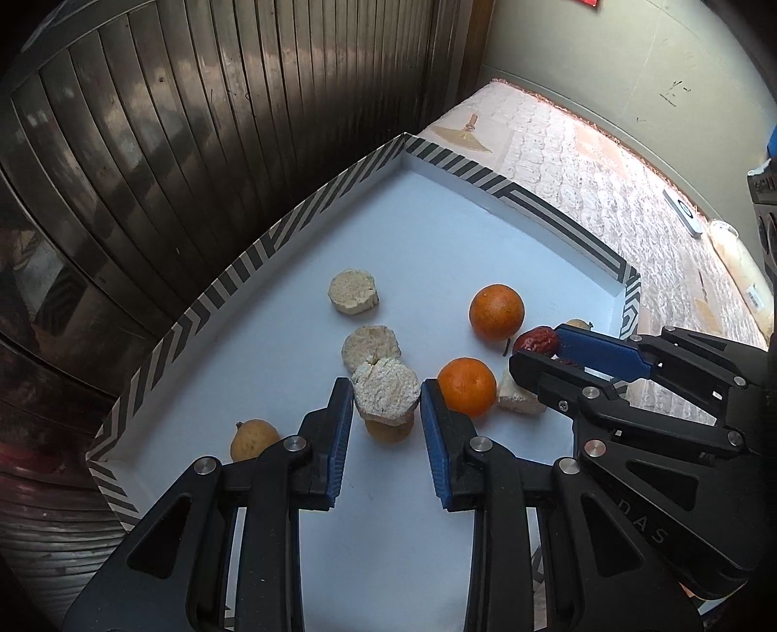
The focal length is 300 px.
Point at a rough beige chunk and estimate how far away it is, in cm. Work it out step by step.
Pixel: (352, 290)
Endpoints: (330, 299), (374, 283)
Apparent size = √((374 − 330)² + (299 − 283)²) = 47 px
Physical size ≈ 2.7 cm
Depth = focal length × physical size / apparent size = 300 × 2.7 / 47 = 17.2 cm
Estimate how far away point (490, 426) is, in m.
0.152
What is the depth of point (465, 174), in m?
0.213
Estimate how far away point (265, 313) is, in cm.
17.6
